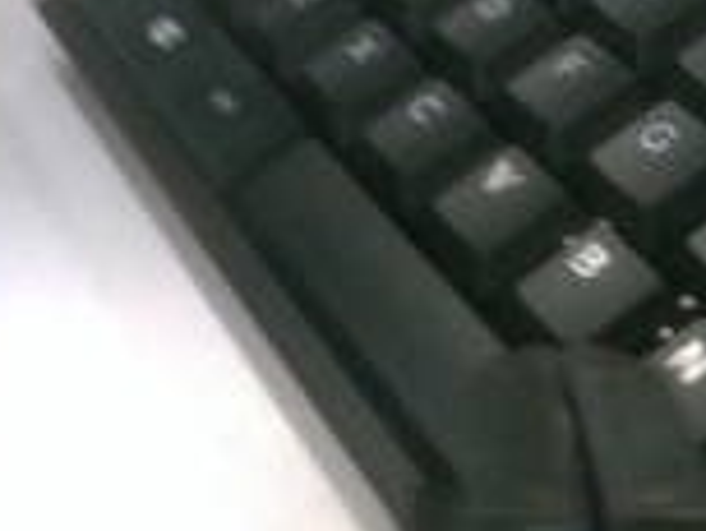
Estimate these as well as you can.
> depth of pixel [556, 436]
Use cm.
8 cm
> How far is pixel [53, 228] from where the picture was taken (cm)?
18 cm
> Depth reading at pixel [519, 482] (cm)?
8 cm
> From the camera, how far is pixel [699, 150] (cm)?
13 cm
